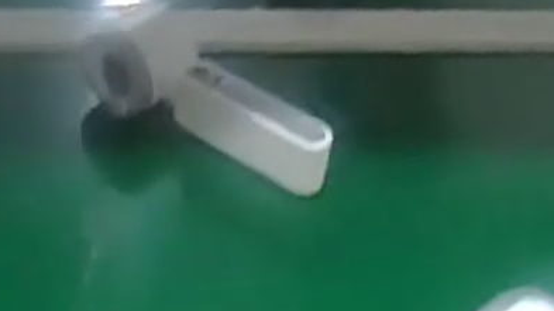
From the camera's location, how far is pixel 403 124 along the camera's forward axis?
1.545 metres

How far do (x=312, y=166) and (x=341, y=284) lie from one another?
42.84 inches

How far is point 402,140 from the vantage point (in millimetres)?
1560

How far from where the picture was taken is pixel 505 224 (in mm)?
1544

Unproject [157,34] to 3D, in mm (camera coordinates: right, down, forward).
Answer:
(-71, -72, 584)

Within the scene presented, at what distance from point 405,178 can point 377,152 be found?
64 millimetres

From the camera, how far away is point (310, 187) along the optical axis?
569mm

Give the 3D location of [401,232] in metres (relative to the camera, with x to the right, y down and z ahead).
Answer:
(0.196, 0.122, 1.607)

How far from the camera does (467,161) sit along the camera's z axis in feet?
5.076

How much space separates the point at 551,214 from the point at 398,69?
1.022ft

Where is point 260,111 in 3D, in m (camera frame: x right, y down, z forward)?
(-0.010, -0.024, 0.554)

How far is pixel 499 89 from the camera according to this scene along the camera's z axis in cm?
148.7

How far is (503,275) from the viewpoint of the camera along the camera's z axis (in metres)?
1.552

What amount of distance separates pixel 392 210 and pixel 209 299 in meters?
0.504

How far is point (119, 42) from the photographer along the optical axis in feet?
1.891

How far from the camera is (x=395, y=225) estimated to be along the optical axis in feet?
5.214
